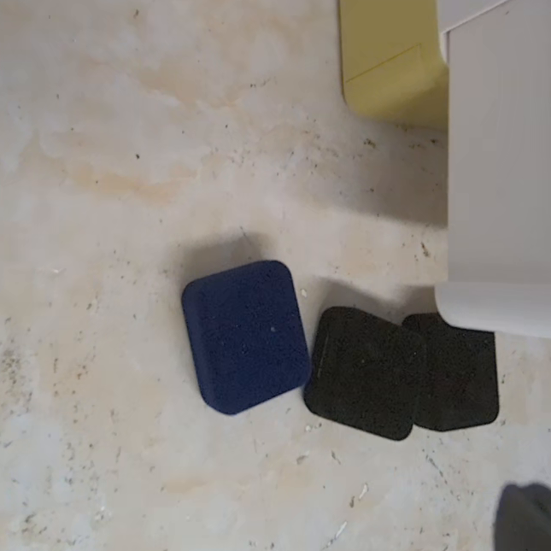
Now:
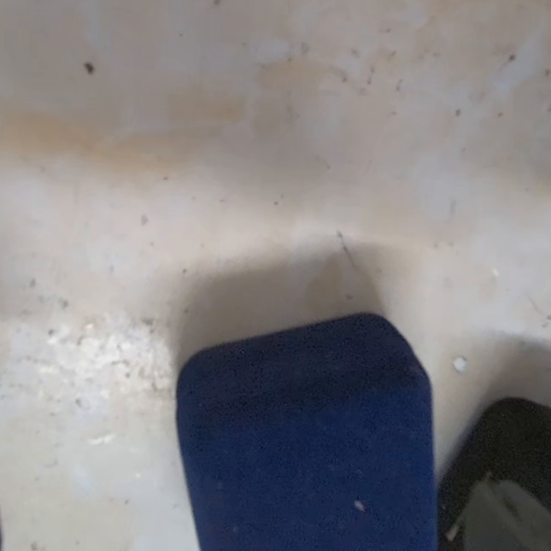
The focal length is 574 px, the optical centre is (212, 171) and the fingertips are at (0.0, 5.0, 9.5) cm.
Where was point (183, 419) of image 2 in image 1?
[186, 321]
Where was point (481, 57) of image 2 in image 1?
[281, 152]
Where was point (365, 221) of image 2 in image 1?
[250, 221]
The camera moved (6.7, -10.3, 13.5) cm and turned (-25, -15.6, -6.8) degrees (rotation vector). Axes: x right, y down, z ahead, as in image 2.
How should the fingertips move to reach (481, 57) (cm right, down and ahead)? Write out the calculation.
Match in image 1: (281, 152)
Lens distortion: small
Without the rotation = (281, 152) rotated by (25, 15.6, 6.8) degrees = (491, -113)
Shift in y = -113 - 57 = -170 px
Pixels from centre = -113 - 171 = -284 px
Depth = (focal length * move down - pixels from centre * move ahead) / shift = (574 * (-10.3) - (-284) * 13.5) / (-170) = (-5912.2 - (-3834)) / (-170) = -2078.2 / (-170) = 12.2 cm
Right of the camera = (x - centre x) * depth / focal length = (481 - 212) * 12.2 / 574 = 5.7 cm
Down from the camera = (y - centre y) * depth / focal length = (57 - 171) * 12.2 / 574 = -2.4 cm
From the fingertips = (right, down, depth) - fingertips = (5.7, -2.4, 12.2) - (0.0, 5.0, 9.5) = (5.7, -7.4, 2.7) cm
Would closing now pinch that exact spot? no
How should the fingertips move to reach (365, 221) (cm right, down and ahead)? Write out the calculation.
Match in image 1: (250, 221)
Lens distortion: small
Without the rotation = (250, 221) rotated by (25, 15.6, 6.8) degrees = (433, -29)
Shift in y = -29 - 221 = -250 px
Pixels from centre = -29 - 171 = -200 px
Depth = (focal length * move down - pixels from centre * move ahead) / shift = (574 * (-10.3) - (-200) * 13.5) / (-250) = (-5912.2 - (-2700)) / (-250) = -3212.2 / (-250) = 12.8 cm
Right of the camera = (x - centre x) * depth / focal length = (365 - 212) * 12.8 / 574 = 3.4 cm
Down from the camera = (y - centre y) * depth / focal length = (221 - 171) * 12.8 / 574 = 1.1 cm
From the fingertips = (right, down, depth) - fingertips = (3.4, 1.1, 12.8) - (0.0, 5.0, 9.5) = (3.4, -3.9, 3.3) cm
Would closing now pinch that exact spot? no
